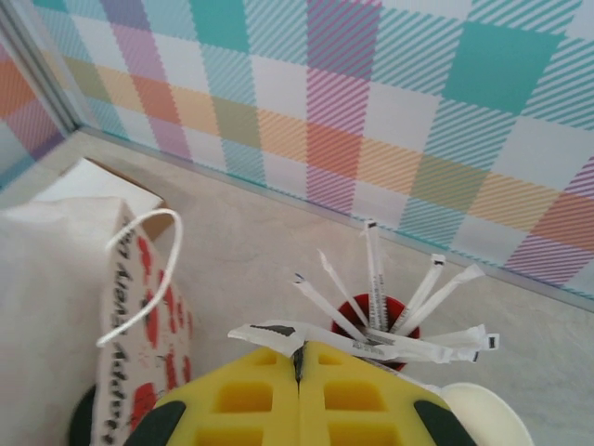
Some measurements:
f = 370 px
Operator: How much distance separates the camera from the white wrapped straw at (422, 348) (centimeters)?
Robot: 33.5
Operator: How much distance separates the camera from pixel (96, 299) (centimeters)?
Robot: 47.1
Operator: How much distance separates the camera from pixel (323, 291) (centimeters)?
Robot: 56.2
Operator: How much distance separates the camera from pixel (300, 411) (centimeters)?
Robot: 6.1
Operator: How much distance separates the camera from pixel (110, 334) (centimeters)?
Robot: 25.6
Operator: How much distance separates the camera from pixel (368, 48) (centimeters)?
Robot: 42.9
